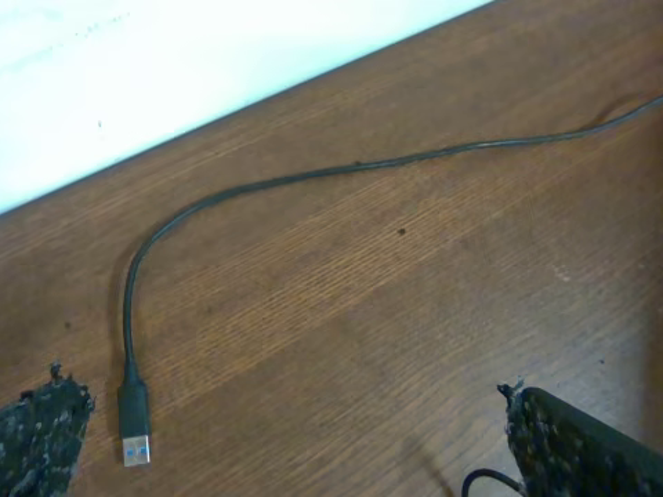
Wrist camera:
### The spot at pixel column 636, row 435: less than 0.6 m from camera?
yes

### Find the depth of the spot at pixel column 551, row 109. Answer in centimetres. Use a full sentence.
Along the camera's viewing axis, the spot at pixel column 551, row 109 is 33.2 cm out.

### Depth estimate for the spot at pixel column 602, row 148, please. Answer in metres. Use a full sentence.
Along the camera's viewing axis, the spot at pixel column 602, row 148 is 0.327 m out.

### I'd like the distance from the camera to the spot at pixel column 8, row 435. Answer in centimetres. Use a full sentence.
Seen from the camera, the spot at pixel column 8, row 435 lies at a depth of 6.7 cm.

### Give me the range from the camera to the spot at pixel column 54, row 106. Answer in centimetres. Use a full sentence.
From the viewpoint of this photo, the spot at pixel column 54, row 106 is 21.2 cm away.

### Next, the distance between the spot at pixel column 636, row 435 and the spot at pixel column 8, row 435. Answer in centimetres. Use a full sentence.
distance from the spot at pixel column 636, row 435 to the spot at pixel column 8, row 435 is roughly 30.4 cm

